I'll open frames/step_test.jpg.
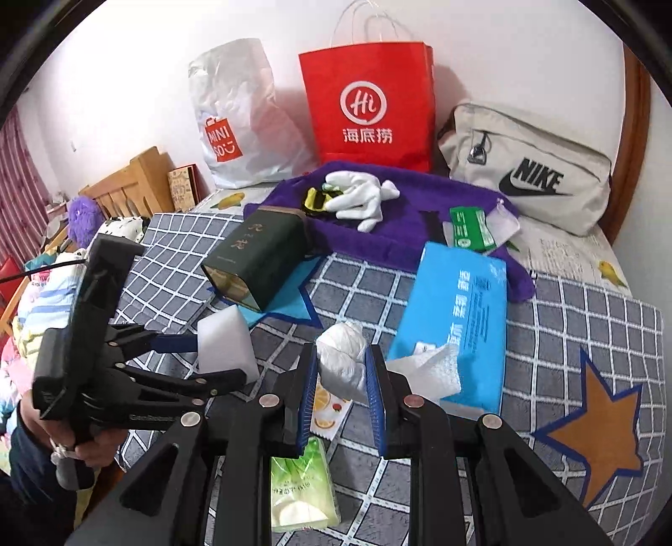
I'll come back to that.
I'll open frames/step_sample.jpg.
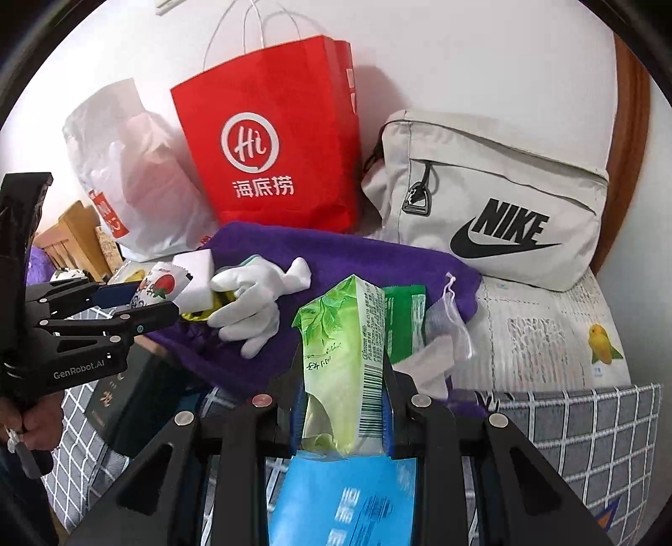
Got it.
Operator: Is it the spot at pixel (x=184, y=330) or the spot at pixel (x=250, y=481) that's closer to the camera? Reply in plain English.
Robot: The spot at pixel (x=250, y=481), I think.
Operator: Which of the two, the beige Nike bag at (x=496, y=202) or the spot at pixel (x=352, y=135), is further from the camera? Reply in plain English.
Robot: The spot at pixel (x=352, y=135), I'd say.
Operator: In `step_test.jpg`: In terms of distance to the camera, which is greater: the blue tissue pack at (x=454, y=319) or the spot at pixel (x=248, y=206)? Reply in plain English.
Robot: Looks like the spot at pixel (x=248, y=206).
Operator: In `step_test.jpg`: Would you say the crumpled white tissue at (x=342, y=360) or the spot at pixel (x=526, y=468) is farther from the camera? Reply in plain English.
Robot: The farther one is the crumpled white tissue at (x=342, y=360).
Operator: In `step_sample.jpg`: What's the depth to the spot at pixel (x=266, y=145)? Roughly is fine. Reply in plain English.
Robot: I'd estimate 271 mm.
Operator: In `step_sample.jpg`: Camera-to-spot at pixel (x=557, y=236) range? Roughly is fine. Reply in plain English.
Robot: I'd say 221 mm.
